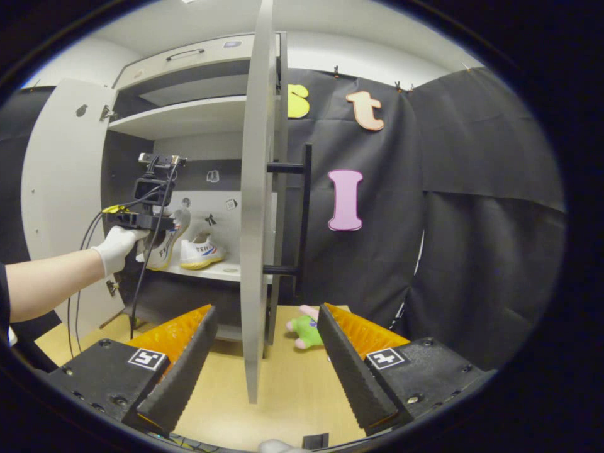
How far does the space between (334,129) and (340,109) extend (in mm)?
149

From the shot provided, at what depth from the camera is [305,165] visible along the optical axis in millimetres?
163

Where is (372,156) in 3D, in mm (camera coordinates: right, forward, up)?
(352, 878, 377)

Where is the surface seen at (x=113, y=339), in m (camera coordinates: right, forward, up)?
(-0.590, 0.325, -0.433)

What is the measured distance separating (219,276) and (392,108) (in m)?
1.19

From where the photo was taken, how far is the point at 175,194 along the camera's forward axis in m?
0.63

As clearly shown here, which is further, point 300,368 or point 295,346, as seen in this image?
point 295,346

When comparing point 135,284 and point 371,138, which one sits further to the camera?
point 371,138

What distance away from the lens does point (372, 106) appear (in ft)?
2.74

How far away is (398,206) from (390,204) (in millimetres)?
49

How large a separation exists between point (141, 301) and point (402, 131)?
1422 millimetres

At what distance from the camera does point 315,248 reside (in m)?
0.93

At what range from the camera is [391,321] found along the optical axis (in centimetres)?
105.9

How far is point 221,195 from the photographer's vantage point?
654 mm

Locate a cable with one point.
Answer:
(143, 270)

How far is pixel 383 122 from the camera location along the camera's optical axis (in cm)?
85.1

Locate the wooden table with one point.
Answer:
[294,396]

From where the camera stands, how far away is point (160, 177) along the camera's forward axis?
0.29 m

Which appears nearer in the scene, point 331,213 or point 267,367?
point 267,367
